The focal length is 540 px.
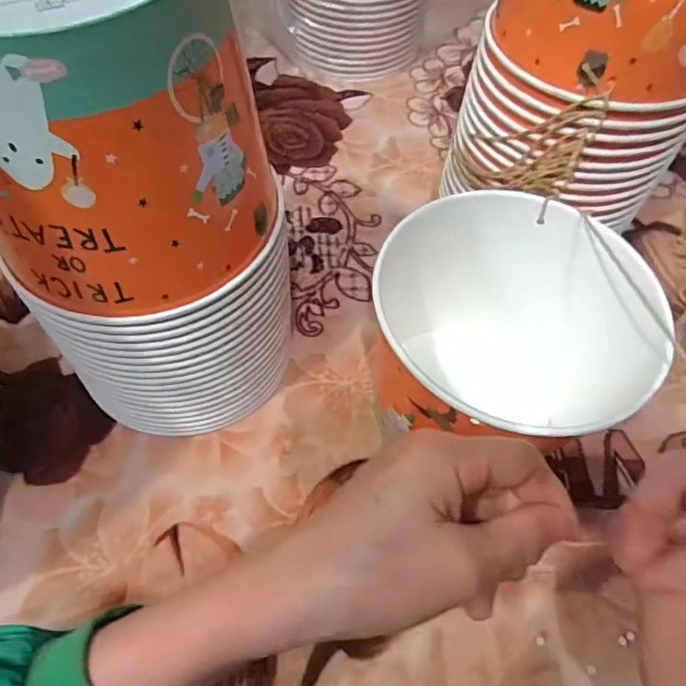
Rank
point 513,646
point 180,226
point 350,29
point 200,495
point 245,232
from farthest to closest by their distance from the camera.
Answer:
point 350,29 > point 200,495 > point 513,646 > point 245,232 > point 180,226

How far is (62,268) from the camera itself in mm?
250

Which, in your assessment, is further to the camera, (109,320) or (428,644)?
(428,644)

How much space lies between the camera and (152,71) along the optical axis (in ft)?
0.66

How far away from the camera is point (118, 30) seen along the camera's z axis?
187 mm

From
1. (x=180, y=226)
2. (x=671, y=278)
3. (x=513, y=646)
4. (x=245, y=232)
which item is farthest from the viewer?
(x=671, y=278)

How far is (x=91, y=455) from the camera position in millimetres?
379

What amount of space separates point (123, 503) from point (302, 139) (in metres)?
0.41

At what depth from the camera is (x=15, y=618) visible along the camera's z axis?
12.66 inches

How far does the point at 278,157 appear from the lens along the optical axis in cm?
56.8

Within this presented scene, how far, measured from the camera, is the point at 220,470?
1.241ft

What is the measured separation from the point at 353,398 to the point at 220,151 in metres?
0.23

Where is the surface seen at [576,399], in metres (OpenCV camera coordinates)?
(0.164, 0.041, 0.394)

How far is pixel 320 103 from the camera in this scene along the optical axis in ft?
2.06

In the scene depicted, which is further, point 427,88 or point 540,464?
point 427,88

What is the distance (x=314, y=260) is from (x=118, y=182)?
28.2 cm

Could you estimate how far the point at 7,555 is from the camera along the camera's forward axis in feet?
1.10

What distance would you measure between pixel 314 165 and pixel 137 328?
329mm

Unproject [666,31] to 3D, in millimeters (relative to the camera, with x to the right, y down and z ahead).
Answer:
(176, -170, 321)

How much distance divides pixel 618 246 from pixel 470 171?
15.2cm

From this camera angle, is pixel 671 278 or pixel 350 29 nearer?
pixel 671 278

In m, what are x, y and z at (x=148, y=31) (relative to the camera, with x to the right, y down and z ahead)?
(-0.068, -0.107, 0.193)

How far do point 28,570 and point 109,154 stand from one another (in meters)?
0.28
